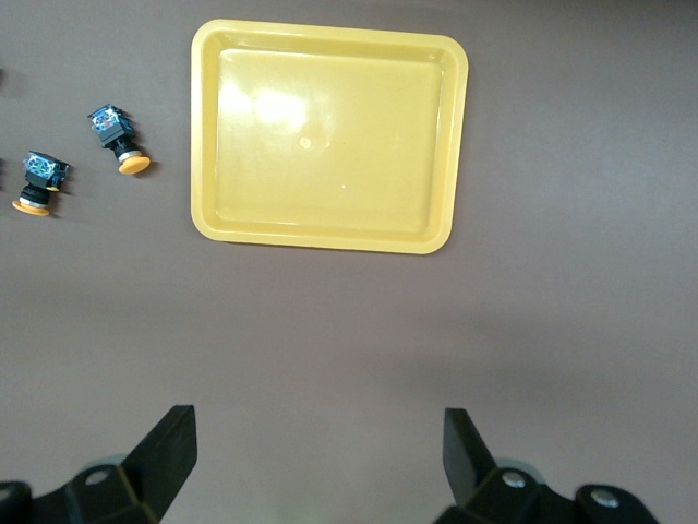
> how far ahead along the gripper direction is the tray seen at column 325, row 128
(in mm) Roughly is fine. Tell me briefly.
Estimated 406 mm.
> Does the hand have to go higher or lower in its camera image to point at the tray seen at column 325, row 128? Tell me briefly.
Up, in its own frame.
